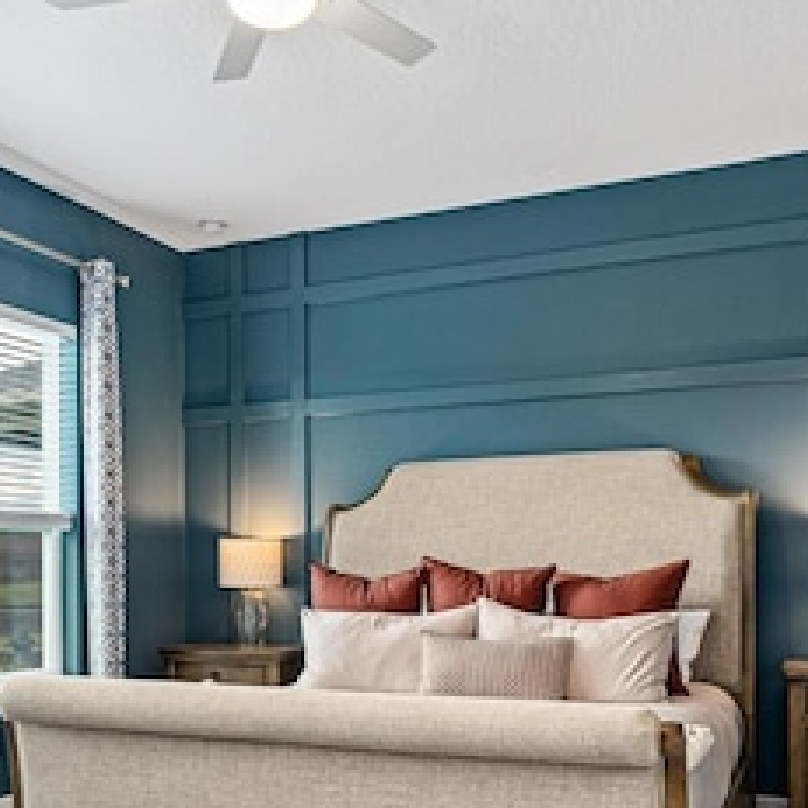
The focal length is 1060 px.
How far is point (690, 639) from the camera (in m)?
4.293
